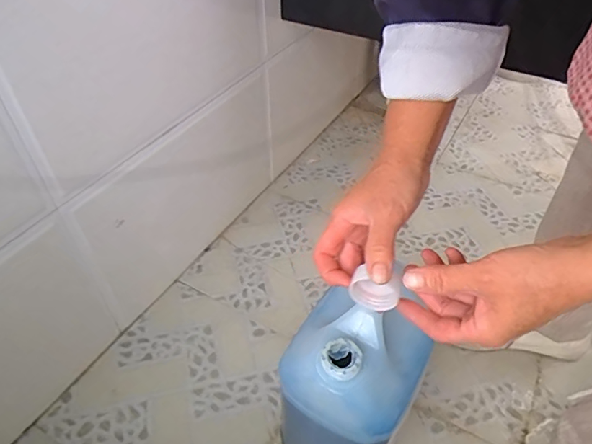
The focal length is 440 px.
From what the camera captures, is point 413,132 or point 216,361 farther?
point 216,361

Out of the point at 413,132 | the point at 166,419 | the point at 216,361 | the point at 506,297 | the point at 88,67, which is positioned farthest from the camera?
the point at 216,361

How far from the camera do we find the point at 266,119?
900 mm

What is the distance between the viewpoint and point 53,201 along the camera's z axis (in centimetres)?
52.0

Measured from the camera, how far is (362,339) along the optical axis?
431 mm

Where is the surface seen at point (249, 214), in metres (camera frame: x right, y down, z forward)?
(-0.100, -0.016, 0.941)

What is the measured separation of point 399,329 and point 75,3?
483 millimetres

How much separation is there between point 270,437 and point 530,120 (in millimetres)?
1107

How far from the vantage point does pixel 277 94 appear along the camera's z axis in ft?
2.959

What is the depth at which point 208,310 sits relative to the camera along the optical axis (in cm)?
75.7

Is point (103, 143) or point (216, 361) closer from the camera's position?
point (103, 143)

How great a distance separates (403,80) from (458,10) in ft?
0.207

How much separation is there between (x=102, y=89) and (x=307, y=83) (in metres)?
0.584

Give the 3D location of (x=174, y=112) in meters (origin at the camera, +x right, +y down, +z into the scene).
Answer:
(-0.178, -0.160, 0.645)

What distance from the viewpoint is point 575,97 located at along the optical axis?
1.416 feet

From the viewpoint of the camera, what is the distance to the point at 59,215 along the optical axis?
53.2 centimetres

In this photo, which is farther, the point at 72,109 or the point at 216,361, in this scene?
the point at 216,361

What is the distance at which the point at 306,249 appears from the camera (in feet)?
2.776

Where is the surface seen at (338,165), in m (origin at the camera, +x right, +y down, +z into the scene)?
(0.103, -0.137, 1.069)

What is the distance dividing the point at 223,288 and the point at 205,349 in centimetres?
12.3

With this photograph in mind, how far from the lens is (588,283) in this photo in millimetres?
274

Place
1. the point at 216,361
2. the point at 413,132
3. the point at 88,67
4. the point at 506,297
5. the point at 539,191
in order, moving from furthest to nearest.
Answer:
the point at 539,191 > the point at 216,361 > the point at 88,67 > the point at 413,132 > the point at 506,297

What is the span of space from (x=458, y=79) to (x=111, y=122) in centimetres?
42.2
